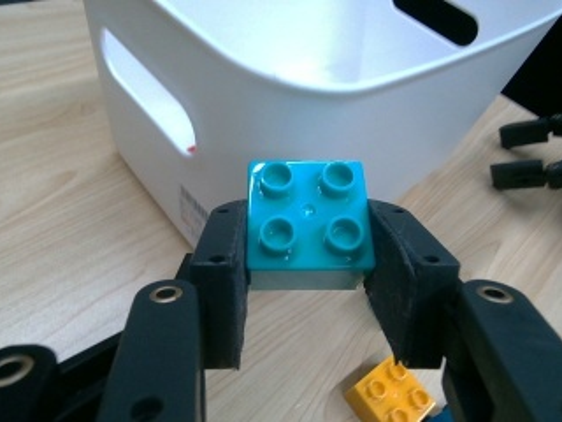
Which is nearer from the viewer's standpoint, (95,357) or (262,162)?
(95,357)

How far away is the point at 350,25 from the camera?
0.36 metres

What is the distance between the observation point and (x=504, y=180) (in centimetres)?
33.7

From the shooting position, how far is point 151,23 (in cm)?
13.8

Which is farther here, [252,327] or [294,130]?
[252,327]

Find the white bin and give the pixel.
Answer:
[318,80]

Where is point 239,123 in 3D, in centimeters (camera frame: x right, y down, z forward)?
(-1.4, -3.0, 13.1)

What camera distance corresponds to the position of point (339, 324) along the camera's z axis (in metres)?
0.23

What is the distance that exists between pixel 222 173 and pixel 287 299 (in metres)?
0.11

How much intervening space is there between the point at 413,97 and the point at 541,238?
247 mm

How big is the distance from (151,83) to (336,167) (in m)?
0.21

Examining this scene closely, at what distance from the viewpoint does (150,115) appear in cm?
18.2

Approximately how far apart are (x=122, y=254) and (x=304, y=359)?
4.93 inches

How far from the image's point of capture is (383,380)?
0.20m

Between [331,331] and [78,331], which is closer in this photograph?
[78,331]

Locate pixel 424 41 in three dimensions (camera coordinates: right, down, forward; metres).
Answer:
(0.120, -0.142, 0.323)

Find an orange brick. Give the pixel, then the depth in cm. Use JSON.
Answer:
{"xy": [389, 391], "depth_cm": 19.5}

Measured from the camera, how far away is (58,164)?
0.26m

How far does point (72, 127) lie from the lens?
0.28 meters
